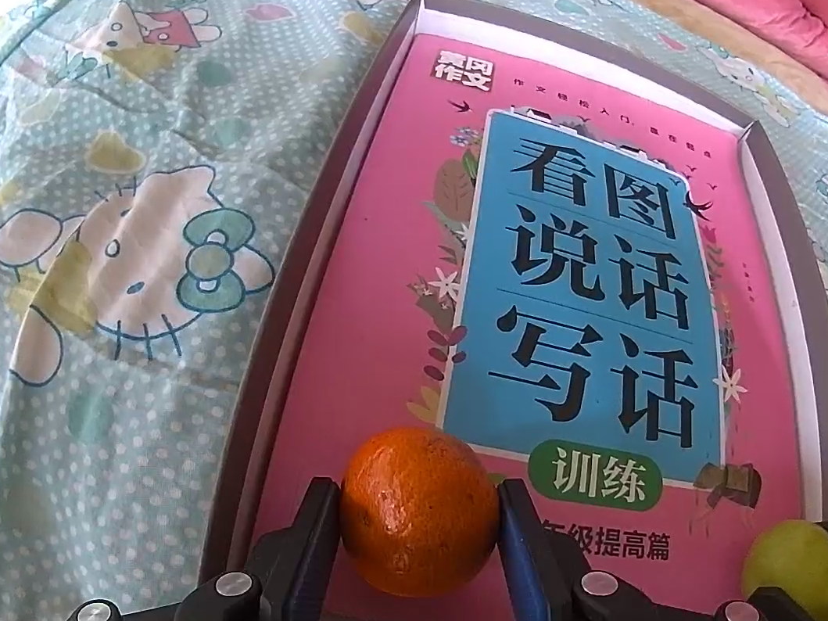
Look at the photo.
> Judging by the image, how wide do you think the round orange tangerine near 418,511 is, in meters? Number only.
0.037
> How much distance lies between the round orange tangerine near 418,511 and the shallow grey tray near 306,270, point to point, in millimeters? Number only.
84
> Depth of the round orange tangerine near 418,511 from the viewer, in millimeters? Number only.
100
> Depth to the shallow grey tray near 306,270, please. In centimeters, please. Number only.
14.6
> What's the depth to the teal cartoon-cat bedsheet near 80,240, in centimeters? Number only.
14.9
